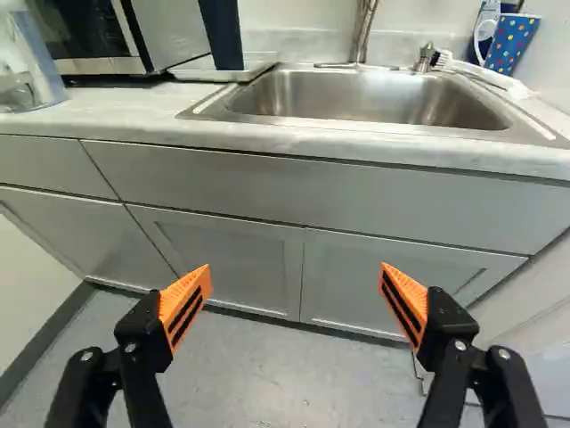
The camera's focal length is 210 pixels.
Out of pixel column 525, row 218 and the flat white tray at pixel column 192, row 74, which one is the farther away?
The flat white tray at pixel column 192, row 74.
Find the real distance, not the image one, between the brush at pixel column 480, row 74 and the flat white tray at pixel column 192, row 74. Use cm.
Roughly 74.4 centimeters.
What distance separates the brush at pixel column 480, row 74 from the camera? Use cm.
Roughly 54.8 centimeters.
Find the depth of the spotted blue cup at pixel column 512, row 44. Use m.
Roughly 0.498 meters.
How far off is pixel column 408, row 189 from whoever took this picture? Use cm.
Roughly 34.9 centimeters.
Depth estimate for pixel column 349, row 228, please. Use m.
Roughly 0.438 meters.
